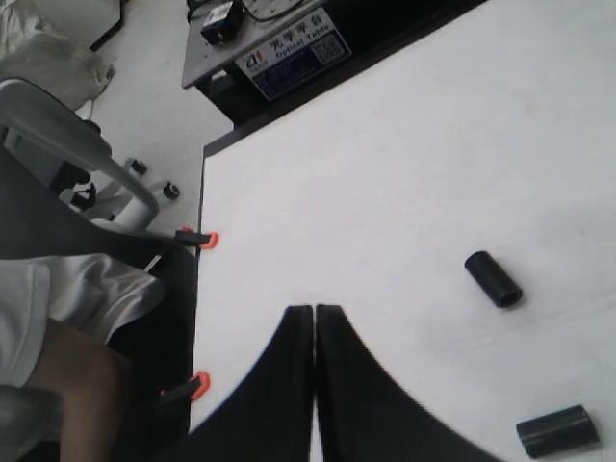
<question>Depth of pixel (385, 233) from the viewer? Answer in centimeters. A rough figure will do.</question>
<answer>The depth is 37 centimeters.</answer>
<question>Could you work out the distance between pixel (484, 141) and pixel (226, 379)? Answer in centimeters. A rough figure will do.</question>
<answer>Best guess: 27 centimeters.</answer>
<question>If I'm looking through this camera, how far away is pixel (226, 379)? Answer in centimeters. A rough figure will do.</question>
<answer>Maybe 38 centimeters.</answer>
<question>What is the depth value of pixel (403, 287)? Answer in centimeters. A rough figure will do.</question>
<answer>About 34 centimeters from the camera.</answer>
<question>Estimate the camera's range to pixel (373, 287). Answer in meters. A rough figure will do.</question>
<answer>Maybe 0.35 meters.</answer>
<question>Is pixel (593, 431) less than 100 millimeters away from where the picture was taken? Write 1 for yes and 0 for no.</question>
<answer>0</answer>
